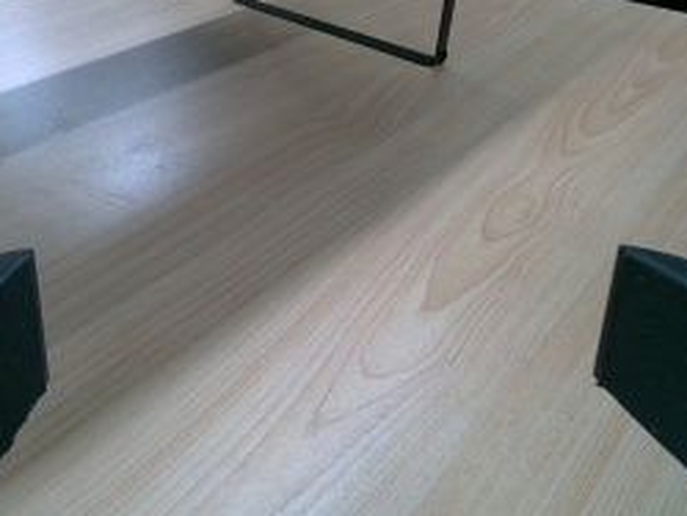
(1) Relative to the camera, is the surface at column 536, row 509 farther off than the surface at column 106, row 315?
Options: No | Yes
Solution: No
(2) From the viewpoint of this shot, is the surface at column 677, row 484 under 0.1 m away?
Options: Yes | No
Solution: No
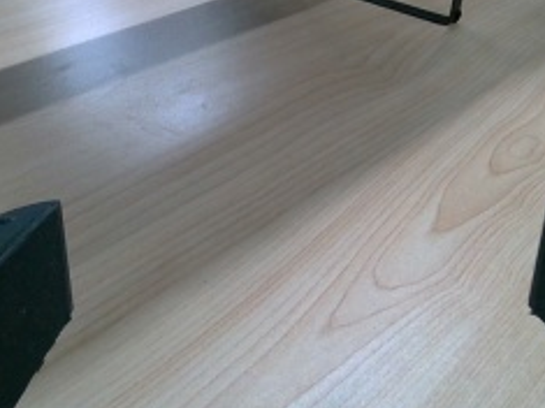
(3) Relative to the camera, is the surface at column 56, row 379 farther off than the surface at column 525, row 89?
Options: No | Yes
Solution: No
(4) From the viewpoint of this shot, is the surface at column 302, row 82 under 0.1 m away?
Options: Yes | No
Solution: No
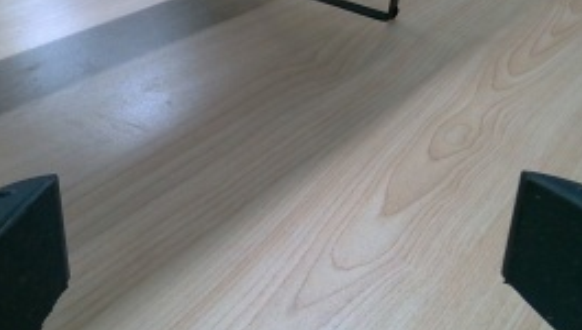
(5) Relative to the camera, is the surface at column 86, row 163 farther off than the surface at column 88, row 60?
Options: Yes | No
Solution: No
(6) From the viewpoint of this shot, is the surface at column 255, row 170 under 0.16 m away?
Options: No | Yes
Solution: No
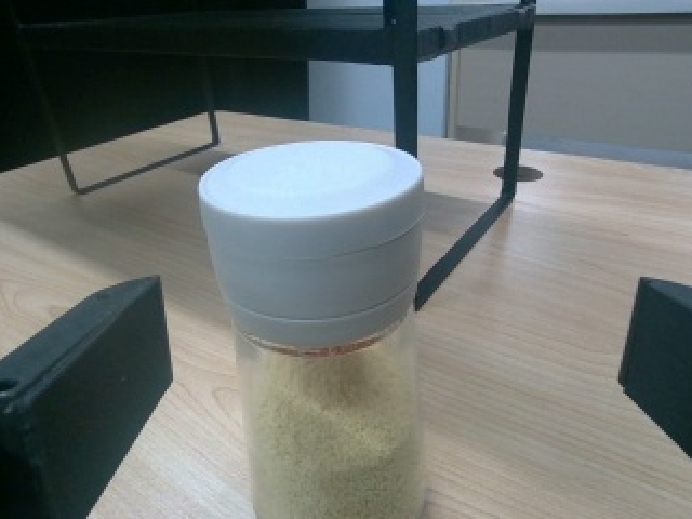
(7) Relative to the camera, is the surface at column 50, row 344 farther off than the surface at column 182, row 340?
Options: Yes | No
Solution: No
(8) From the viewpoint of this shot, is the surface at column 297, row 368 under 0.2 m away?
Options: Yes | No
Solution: Yes
